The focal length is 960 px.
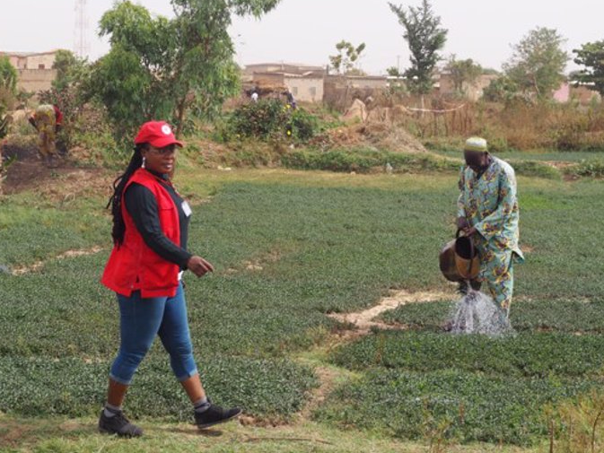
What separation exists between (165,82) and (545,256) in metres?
11.7

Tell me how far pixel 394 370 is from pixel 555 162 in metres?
23.2

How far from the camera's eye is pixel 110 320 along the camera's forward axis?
9.46 metres

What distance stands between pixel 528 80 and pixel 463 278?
53.6 meters

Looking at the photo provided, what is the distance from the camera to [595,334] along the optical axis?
9476 mm

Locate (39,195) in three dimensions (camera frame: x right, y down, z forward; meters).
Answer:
(-5.35, -0.64, 19.63)

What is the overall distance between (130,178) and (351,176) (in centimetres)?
2111

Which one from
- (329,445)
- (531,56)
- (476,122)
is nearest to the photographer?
(329,445)

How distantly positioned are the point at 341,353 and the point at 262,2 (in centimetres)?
1574

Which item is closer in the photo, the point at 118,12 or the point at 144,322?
the point at 144,322

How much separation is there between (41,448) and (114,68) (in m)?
18.0

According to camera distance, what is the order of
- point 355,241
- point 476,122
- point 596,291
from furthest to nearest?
point 476,122, point 355,241, point 596,291

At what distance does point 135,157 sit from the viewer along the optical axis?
239 inches

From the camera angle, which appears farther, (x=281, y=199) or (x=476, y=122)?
(x=476, y=122)

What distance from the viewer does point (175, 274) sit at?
232 inches

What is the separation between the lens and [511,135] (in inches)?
1480

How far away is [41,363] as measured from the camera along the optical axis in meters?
7.44

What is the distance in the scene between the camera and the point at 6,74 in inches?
1725

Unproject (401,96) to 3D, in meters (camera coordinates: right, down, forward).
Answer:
(4.61, -6.02, 44.43)

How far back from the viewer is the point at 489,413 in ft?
21.0

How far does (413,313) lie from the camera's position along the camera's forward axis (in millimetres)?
10398

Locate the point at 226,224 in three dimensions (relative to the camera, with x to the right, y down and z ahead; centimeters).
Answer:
(-134, -3, 1711)

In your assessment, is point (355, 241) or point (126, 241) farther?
point (355, 241)
